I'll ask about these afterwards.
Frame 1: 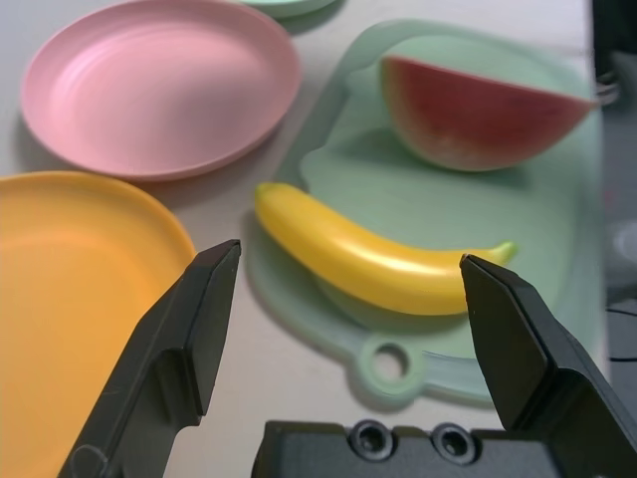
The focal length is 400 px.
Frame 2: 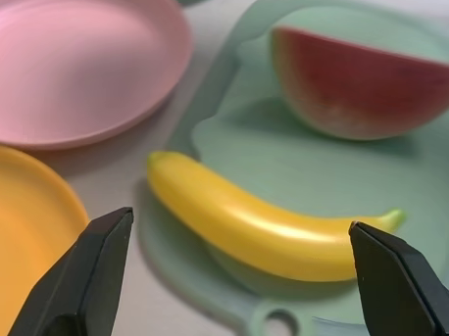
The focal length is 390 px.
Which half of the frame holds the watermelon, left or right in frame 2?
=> right
